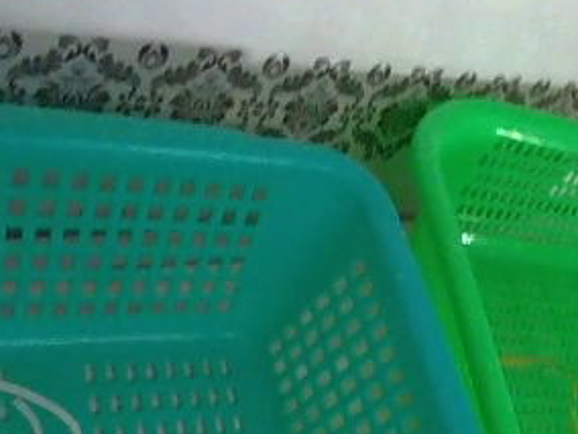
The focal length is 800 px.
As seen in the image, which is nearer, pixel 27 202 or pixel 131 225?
pixel 27 202

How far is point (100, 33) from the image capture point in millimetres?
352

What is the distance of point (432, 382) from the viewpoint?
0.981 feet

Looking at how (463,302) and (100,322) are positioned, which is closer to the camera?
(463,302)

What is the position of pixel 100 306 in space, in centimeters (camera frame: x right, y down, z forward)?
(-8.2, 4.0, 36.6)

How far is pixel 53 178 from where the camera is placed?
0.318m

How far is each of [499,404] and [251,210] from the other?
0.134 meters

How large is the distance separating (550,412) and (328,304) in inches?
6.88

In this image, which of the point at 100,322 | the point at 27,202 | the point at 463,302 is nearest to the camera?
the point at 27,202

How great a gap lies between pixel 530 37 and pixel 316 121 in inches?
5.01

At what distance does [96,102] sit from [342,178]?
116 millimetres

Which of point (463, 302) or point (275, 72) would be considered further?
point (275, 72)

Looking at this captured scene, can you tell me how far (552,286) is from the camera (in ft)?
1.676

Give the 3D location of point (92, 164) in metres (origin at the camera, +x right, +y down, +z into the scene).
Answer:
(-0.073, -0.019, 0.319)

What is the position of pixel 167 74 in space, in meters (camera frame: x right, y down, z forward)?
(-0.053, -0.063, 0.381)

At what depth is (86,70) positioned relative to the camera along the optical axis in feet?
1.198

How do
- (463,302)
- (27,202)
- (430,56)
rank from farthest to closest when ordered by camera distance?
(430,56), (463,302), (27,202)

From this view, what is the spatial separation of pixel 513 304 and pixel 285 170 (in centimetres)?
21.2

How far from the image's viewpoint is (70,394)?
354 millimetres

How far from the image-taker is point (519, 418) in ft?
1.409

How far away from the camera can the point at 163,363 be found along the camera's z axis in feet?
1.238

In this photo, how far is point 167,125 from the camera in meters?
0.334

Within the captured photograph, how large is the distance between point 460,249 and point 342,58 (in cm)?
11.5
